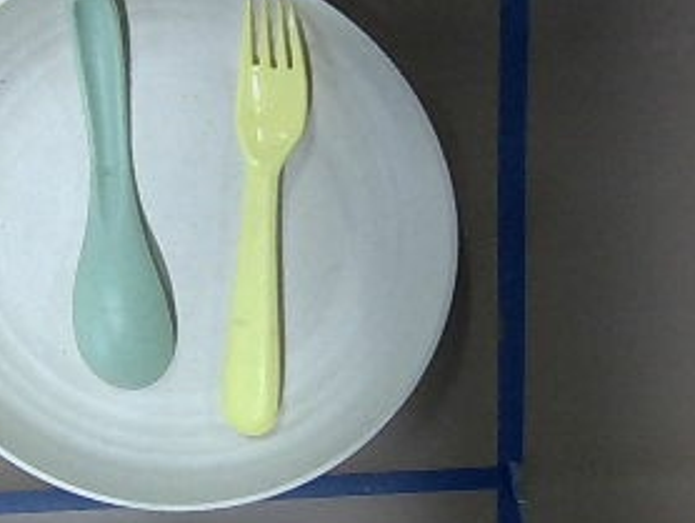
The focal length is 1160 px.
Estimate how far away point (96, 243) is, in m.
0.416
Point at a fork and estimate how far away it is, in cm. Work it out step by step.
Position in the image: (273, 68)
Endpoints: (246, 434), (280, 0)
Apparent size = √((280 − 246)² + (434 − 0)²) = 435 px
Physical size ≈ 16.0 cm
Distance from the camera = focal length × physical size / apparent size = 1160 × 16.0 / 435 = 42.7 cm
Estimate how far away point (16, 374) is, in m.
0.441
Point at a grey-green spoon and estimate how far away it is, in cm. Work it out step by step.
Position in the image: (123, 326)
Endpoints: (121, 8), (124, 386)
Apparent size = √((124 − 121)² + (386 − 8)²) = 378 px
Physical size ≈ 13.9 cm
Distance from the camera = focal length × physical size / apparent size = 1160 × 13.9 / 378 = 42.7 cm
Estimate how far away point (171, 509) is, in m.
0.440
